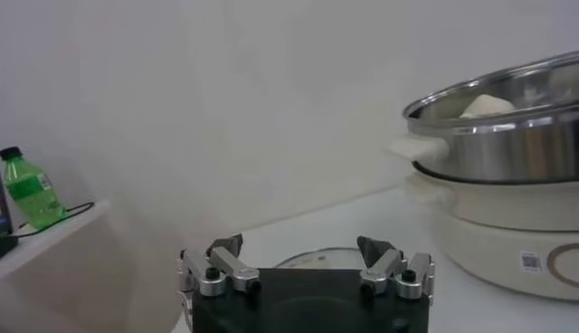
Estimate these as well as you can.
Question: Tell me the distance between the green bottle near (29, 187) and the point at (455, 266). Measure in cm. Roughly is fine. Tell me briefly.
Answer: The distance is about 76 cm.

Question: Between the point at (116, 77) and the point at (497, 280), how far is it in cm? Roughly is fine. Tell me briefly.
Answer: About 82 cm, straight-line.

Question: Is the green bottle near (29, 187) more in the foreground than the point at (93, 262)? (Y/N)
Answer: Y.

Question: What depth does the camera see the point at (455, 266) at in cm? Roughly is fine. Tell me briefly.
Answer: It's roughly 42 cm from the lens.

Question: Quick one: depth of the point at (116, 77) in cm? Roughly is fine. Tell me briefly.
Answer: I'd estimate 69 cm.

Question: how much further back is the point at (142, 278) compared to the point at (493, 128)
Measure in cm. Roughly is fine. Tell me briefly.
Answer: It's 57 cm deeper.

